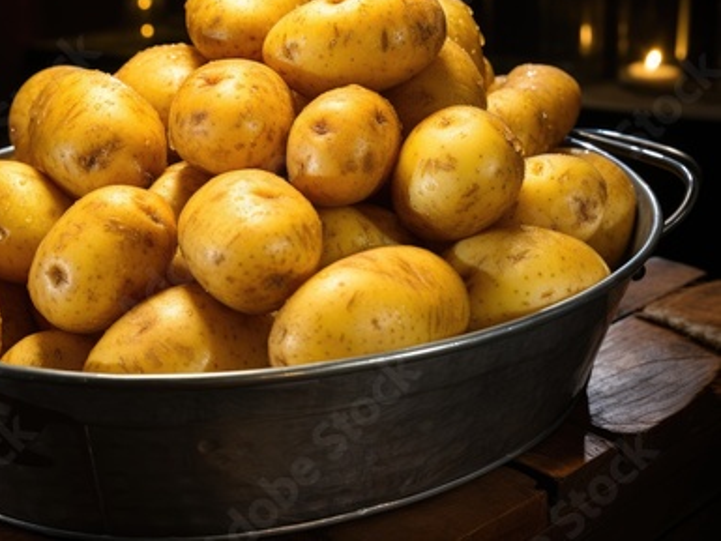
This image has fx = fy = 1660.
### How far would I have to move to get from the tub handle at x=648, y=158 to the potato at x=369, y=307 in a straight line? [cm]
About 26.5 centimetres apart.

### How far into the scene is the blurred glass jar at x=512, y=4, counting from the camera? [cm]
159.2 centimetres from the camera.

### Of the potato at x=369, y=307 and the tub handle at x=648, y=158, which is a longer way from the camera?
I think the tub handle.

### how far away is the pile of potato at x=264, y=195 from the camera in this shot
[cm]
The depth is 72.2 centimetres.

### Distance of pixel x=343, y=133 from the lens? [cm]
Its depth is about 73.9 centimetres.

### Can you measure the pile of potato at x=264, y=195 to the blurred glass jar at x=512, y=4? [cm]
About 92.5 centimetres, straight-line.

